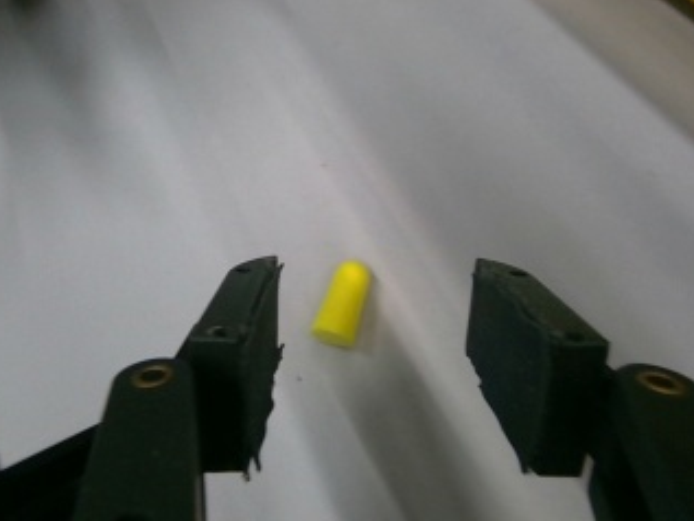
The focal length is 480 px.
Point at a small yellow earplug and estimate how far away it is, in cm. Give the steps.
Pixel: (342, 303)
Opposite edges: (330, 344), (357, 261)
Apparent span = √((357 − 330)² + (344 − 261)²) = 87 px
Physical span ≈ 2.5 cm
Depth = focal length × physical span / apparent span = 480 × 2.5 / 87 = 13.8 cm
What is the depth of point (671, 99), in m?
0.157
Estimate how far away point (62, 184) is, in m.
0.182
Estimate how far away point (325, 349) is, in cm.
14.0
